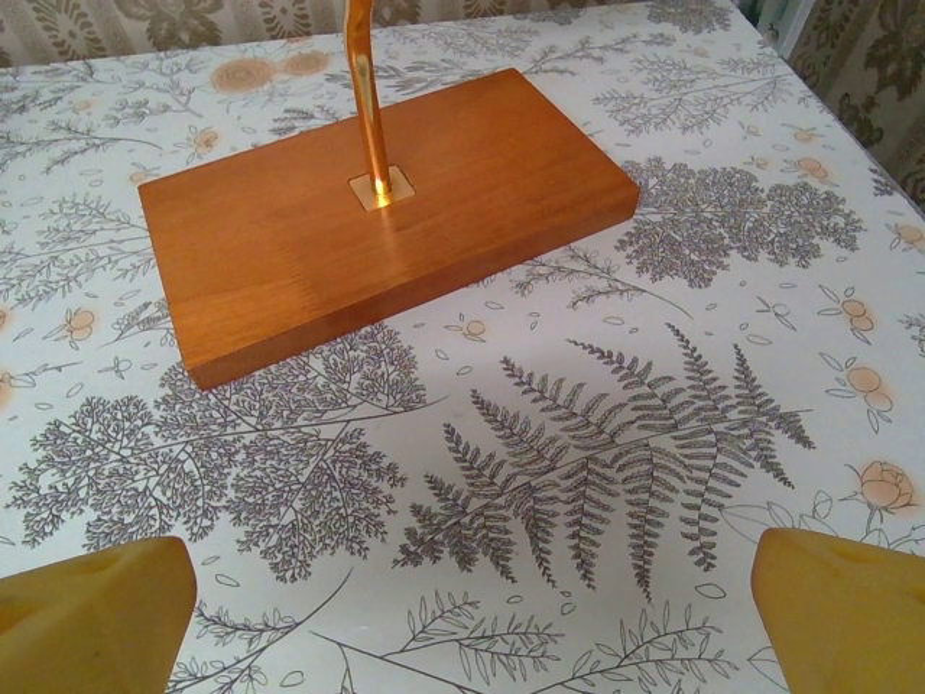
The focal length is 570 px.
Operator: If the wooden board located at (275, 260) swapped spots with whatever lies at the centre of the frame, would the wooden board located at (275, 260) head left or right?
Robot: right
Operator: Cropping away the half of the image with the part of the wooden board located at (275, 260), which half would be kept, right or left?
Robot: right
